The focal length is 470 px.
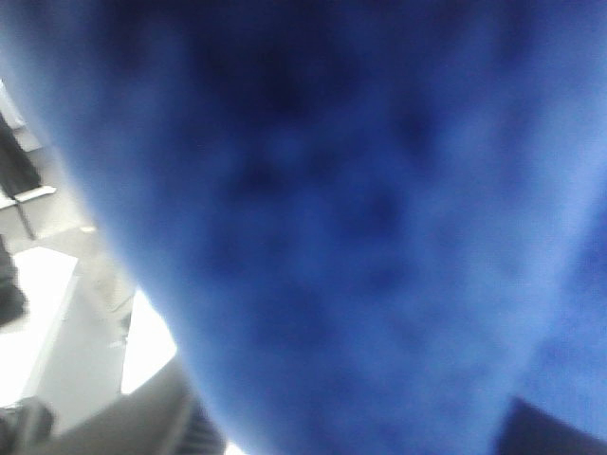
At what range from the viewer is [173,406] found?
0.074 metres

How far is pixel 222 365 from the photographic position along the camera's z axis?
0.242ft

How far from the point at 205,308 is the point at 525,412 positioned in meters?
0.050

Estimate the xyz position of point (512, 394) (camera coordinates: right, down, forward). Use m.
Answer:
(0.034, 0.030, 0.078)

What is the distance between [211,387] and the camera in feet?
0.243

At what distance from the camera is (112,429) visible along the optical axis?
0.213 ft

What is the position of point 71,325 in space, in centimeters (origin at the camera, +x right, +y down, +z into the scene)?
(-51.1, 25.2, 105.5)

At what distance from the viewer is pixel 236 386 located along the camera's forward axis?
0.243 ft

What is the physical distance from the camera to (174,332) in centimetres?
7.5

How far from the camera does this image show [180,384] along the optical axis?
3.11 inches

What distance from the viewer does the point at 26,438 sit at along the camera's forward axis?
1.279 feet

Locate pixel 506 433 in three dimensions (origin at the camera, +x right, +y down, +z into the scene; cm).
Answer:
(2.7, 3.0, 6.4)

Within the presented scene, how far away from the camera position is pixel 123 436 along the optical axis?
0.206ft
